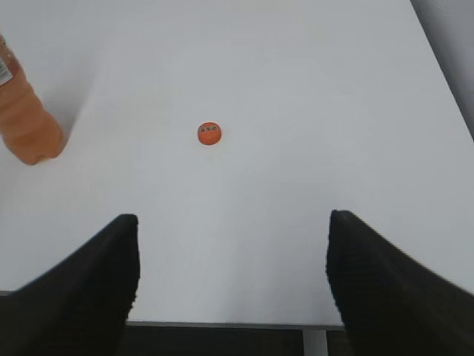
Looking through the camera, the small orange disc is about 45.1 centimetres away.
In reality, the small orange disc is 2.9 centimetres wide.
From the viewpoint of this photo, the bottle is 41.8 centimetres away.
